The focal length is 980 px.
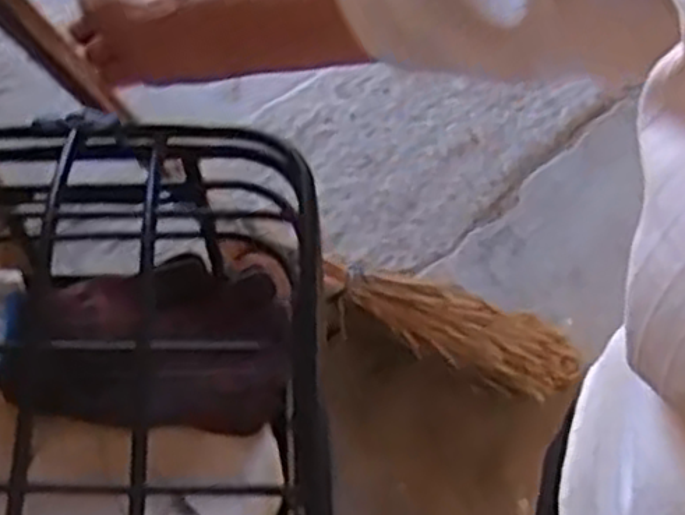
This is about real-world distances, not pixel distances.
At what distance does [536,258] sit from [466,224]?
0.110 metres

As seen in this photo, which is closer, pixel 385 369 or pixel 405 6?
pixel 405 6

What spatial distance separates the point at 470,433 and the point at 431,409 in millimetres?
59

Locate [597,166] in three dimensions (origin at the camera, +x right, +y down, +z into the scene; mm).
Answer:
(375, -133, 1446)

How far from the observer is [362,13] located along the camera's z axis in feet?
1.572

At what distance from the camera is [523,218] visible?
4.625 feet

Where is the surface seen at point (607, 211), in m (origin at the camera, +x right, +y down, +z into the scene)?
(0.378, -0.066, 1.404)

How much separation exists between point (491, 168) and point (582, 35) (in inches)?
40.33

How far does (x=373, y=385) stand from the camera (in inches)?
50.92

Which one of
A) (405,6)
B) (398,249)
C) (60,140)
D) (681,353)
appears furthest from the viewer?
(398,249)

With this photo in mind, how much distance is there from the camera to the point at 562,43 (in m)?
0.429

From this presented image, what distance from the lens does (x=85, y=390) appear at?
26.45 inches

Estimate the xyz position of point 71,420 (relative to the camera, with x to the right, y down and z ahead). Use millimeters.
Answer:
(-185, 112, 664)

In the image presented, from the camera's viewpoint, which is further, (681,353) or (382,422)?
(382,422)

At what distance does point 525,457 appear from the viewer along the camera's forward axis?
1.261 m

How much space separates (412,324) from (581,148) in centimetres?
52.7

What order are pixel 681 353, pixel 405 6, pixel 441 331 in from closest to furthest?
pixel 681 353
pixel 405 6
pixel 441 331

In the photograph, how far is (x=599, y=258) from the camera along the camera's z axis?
4.464ft

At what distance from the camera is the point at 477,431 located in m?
1.278

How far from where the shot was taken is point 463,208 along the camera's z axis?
1.409m

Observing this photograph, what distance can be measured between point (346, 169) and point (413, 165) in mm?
99

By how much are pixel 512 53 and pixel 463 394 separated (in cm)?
90.7

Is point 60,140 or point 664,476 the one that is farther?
point 60,140
